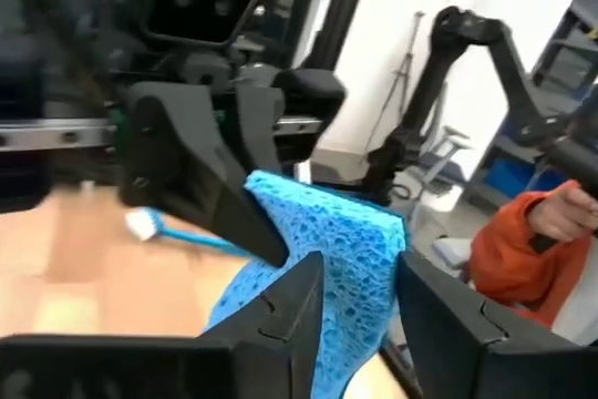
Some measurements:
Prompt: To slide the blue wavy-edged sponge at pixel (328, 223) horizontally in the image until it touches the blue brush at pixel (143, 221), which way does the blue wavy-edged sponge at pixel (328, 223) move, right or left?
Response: left

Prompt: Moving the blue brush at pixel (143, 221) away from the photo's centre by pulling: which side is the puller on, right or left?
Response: left

